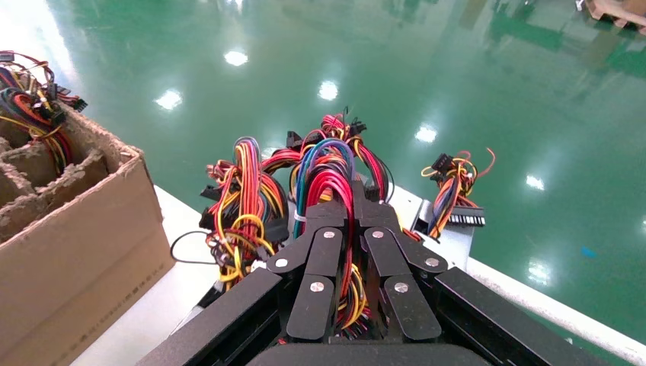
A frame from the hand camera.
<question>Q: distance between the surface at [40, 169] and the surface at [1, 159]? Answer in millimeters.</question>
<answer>That's roughly 49 millimeters.</answer>
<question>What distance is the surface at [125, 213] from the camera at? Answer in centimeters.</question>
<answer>Maybe 42.4 centimeters.</answer>
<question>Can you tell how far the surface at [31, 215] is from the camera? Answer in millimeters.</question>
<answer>Roughly 388 millimeters.</answer>
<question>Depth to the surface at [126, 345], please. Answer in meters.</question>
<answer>That's 0.503 meters.</answer>
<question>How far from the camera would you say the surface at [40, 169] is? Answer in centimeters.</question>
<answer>Close to 46.8 centimeters.</answer>
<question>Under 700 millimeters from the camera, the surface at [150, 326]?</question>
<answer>yep</answer>
